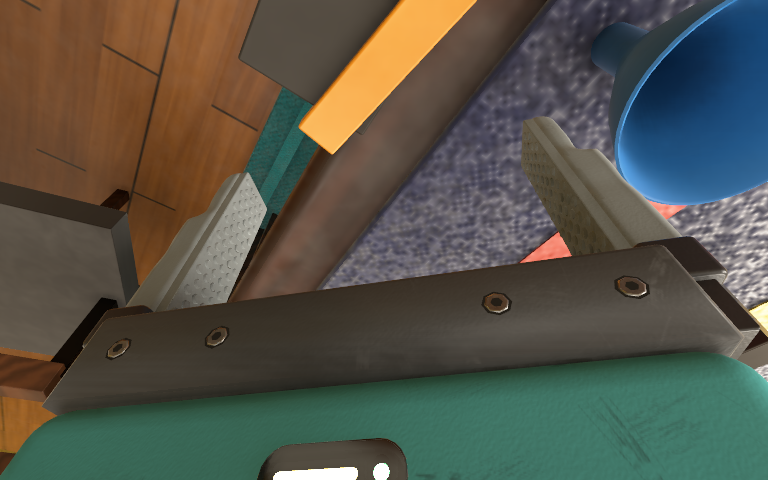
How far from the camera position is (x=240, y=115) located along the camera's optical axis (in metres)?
1.049

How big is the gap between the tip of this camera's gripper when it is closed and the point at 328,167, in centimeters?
18.6

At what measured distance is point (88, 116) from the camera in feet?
3.473

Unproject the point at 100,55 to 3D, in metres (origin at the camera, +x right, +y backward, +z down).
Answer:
(-0.747, -0.951, -0.486)

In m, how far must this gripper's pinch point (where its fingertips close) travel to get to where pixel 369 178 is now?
0.183

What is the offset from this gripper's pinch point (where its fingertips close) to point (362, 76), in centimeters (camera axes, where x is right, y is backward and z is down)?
(-1.3, -7.0, -7.0)

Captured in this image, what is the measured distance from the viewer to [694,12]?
5.67 inches

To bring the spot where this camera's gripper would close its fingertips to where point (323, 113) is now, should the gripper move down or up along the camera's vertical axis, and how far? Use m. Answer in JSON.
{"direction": "up", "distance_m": 0.053}

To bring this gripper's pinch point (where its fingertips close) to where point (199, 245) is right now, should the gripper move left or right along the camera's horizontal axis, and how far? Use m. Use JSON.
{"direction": "left", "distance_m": 0.059}

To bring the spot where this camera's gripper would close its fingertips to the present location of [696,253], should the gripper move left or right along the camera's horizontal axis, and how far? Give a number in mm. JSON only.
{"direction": "right", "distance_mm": 63}

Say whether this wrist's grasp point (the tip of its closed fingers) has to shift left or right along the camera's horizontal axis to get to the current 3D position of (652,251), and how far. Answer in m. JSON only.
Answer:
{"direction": "right", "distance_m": 0.046}

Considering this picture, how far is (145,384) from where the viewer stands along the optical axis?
0.062 m

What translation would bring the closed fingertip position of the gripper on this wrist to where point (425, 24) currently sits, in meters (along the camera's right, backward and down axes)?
(0.023, -0.052, -0.091)

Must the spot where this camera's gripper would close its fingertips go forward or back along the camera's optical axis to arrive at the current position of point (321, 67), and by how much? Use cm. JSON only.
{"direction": "forward", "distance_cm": 7.3}

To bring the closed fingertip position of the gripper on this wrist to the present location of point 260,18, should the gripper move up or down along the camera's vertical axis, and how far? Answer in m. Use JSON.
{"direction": "up", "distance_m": 0.097}

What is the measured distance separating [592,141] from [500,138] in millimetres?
74

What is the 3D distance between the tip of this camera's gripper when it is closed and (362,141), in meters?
0.167

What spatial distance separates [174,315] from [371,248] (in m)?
0.297

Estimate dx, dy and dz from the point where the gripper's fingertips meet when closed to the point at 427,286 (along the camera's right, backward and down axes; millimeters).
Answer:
(8, 84, 38)

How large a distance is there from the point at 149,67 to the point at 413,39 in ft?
3.470
